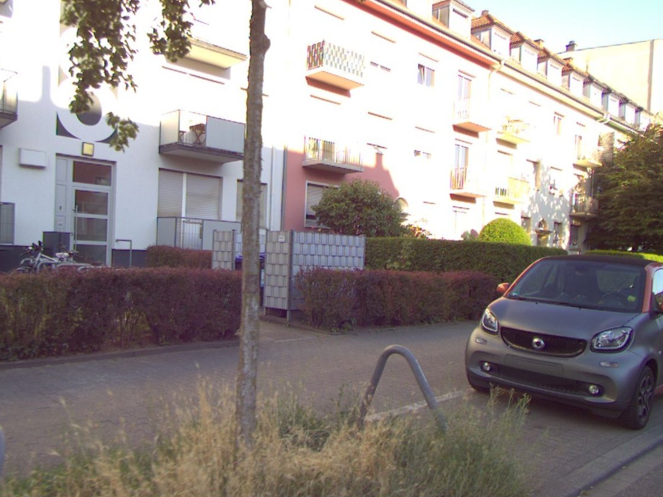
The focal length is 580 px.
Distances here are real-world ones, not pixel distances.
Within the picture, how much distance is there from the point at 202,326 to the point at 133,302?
1348mm

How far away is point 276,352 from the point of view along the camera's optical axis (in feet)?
26.1

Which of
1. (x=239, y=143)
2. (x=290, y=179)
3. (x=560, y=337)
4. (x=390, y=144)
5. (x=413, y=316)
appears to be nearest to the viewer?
(x=560, y=337)

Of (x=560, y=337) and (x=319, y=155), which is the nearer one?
(x=560, y=337)

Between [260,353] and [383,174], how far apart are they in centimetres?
1633

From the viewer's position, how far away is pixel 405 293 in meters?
11.4

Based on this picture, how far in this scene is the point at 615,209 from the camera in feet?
123

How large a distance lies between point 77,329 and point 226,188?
11230mm

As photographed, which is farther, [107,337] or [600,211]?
[600,211]

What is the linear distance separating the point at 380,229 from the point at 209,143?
599 centimetres

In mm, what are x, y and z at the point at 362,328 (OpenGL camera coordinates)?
(511, -1364, -10466)

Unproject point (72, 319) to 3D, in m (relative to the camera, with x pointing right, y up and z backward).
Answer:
(-3.03, -0.80, -6.47)

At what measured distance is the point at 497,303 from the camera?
667cm

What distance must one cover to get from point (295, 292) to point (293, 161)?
9.64m

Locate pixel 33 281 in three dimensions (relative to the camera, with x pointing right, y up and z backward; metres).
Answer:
(-3.30, -0.35, -6.07)

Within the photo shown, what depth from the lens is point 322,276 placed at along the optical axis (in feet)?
33.5

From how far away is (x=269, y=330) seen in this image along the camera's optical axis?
9.57m

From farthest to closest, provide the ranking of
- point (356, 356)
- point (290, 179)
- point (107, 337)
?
point (290, 179), point (356, 356), point (107, 337)

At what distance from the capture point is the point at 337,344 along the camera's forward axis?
8914 millimetres

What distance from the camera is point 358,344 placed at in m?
8.95

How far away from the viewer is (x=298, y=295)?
10.7 m

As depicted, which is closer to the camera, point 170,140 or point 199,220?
point 170,140

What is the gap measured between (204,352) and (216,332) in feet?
3.85
